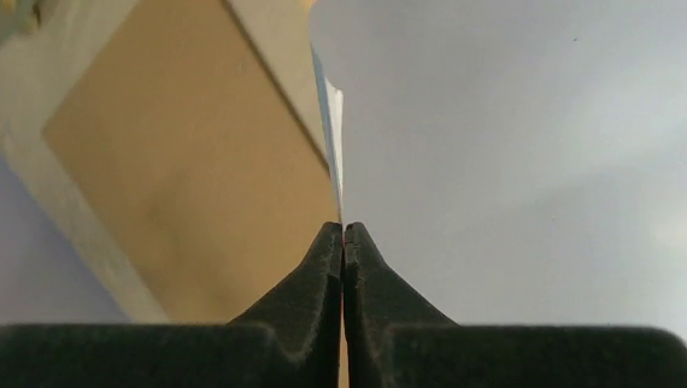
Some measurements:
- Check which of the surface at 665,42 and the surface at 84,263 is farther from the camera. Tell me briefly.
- the surface at 84,263
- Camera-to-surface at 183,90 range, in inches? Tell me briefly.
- 14.0 inches from the camera.
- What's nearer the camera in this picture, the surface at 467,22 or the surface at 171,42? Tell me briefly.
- The surface at 467,22 is closest.
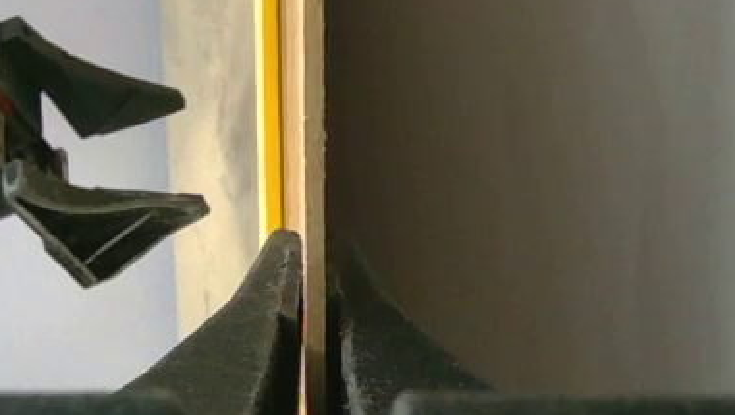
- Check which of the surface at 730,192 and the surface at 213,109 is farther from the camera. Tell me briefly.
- the surface at 213,109
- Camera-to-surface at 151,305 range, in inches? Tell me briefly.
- 34.7 inches from the camera.
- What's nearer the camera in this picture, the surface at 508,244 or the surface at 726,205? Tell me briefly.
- The surface at 726,205 is closest.
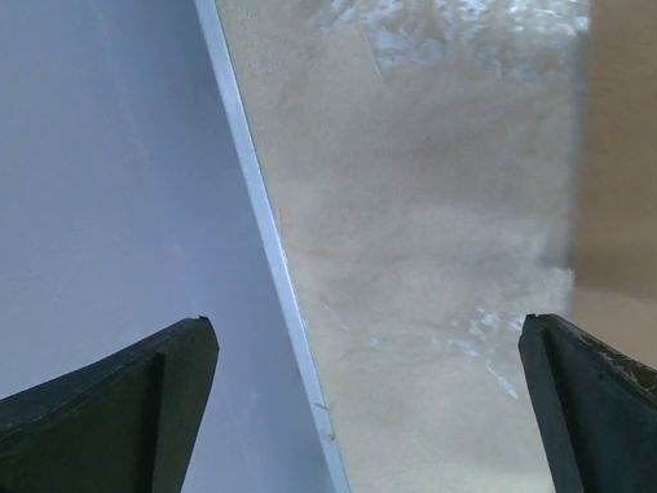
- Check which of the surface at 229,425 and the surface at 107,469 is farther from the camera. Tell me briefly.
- the surface at 229,425
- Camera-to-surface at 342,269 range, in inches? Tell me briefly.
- 7.8 inches from the camera.
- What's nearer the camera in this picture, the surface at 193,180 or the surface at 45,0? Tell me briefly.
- The surface at 45,0 is closest.
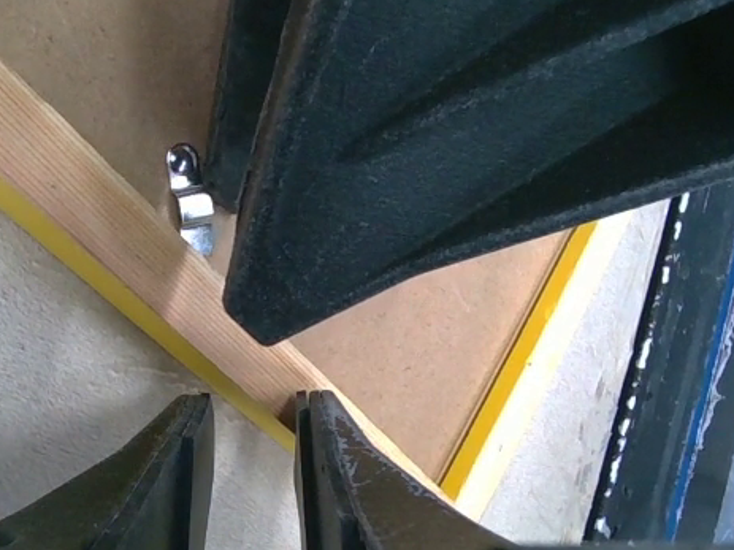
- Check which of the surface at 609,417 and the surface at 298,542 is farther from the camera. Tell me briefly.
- the surface at 609,417
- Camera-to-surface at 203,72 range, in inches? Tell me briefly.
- 5.4 inches from the camera.
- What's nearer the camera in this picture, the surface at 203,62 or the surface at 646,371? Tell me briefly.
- The surface at 203,62 is closest.
